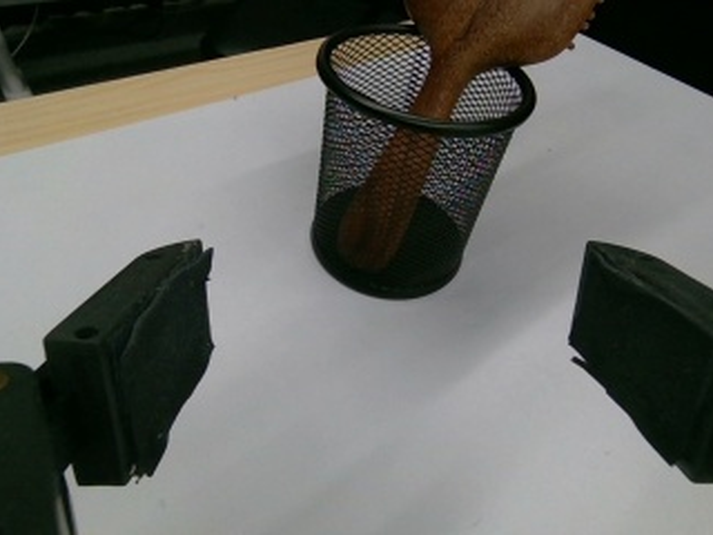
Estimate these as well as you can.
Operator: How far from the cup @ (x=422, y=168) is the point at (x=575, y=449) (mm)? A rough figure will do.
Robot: 132 mm.
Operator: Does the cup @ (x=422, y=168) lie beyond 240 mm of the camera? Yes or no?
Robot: No.
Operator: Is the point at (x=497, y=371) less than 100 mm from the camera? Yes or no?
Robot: No.
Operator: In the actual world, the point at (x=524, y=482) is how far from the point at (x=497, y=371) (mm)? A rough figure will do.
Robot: 49 mm.
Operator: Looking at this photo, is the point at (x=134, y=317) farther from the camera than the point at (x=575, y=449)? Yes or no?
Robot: No.
